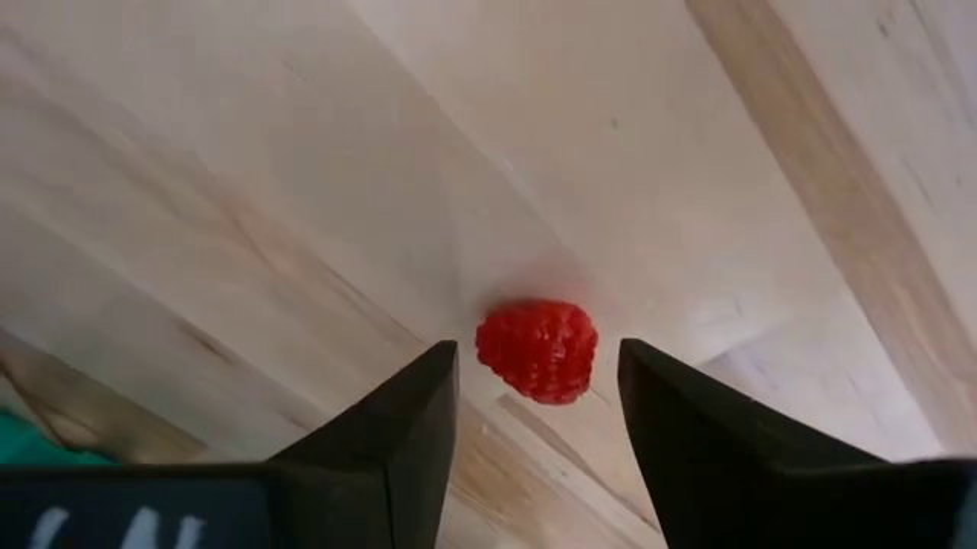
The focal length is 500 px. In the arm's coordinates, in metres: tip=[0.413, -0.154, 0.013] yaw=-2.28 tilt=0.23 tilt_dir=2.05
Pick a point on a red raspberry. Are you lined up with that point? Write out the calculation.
Red raspberry: at (538, 334)
Spot straight below the gripper: (544, 359)
Offset right in the image ≈ -0.002 m
Offset up in the image ≈ 0.005 m
Image right, in the arm's axes = (cos(yaw), sin(yaw)) = (cos(-2.28), sin(-2.28)) = (-0.651, -0.759)
Image up, in the arm's axes = (-sin(yaw), cos(yaw)) = (0.759, -0.651)
Move = offset right * image right + offset up * image up = -0.002 * (-0.651, -0.759) + 0.005 * (0.759, -0.651) = (0.005, -0.002) m
Goal = tip + move = (0.413, -0.154) + (0.005, -0.002) = (0.418, -0.156) m
Length of the move = sqrt(0.005^2 + (-0.002)^2) = 0.005 m
Lined up (within 0.02 m)? 0.005 < 0.02, so yes
